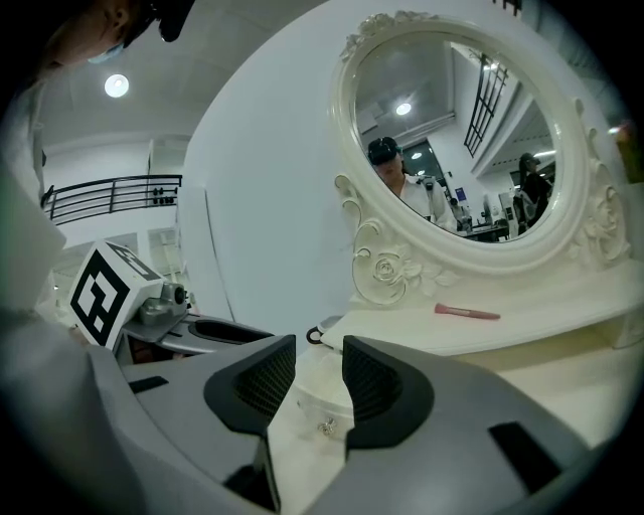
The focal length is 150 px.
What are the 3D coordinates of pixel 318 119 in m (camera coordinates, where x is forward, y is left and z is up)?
(0.352, 0.004, 0.418)

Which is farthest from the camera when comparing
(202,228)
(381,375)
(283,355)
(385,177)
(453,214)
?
(202,228)

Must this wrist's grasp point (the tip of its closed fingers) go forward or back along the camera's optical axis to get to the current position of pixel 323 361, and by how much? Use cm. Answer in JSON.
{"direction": "forward", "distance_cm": 14.8}

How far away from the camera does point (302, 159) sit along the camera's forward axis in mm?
422

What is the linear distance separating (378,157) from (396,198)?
114 mm

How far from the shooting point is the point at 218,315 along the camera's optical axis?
1.056m

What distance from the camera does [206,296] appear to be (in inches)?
40.21

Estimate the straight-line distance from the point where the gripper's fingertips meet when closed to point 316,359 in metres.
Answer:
0.313

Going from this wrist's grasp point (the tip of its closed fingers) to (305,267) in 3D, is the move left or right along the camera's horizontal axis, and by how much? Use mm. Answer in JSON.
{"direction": "left", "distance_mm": 41}

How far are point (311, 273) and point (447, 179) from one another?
17.10 inches

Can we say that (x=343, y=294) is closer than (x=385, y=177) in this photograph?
No

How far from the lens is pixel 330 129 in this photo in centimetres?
30.6

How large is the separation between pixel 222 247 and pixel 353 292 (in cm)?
102.5

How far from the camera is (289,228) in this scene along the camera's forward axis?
51.8cm

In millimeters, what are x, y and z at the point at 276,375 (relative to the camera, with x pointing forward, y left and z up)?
(81, 28, -73)

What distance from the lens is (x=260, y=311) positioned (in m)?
0.786

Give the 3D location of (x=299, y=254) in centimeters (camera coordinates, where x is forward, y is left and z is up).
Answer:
(50.9, 6.9, 2.0)

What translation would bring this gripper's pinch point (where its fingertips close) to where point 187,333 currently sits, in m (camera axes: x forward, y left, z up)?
(-0.011, 0.103, -0.007)

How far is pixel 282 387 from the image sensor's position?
8.5cm

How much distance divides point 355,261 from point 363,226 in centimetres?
7.9

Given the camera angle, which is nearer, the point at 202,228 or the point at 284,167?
the point at 284,167

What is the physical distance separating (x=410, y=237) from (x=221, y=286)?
1.326 metres

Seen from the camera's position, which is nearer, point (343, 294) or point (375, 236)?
point (375, 236)

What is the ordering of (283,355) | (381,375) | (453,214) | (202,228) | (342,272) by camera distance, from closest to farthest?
1. (381,375)
2. (283,355)
3. (453,214)
4. (342,272)
5. (202,228)

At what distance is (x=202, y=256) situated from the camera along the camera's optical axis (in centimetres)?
105.1

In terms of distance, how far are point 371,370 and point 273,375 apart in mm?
59

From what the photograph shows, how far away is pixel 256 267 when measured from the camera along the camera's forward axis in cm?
71.7
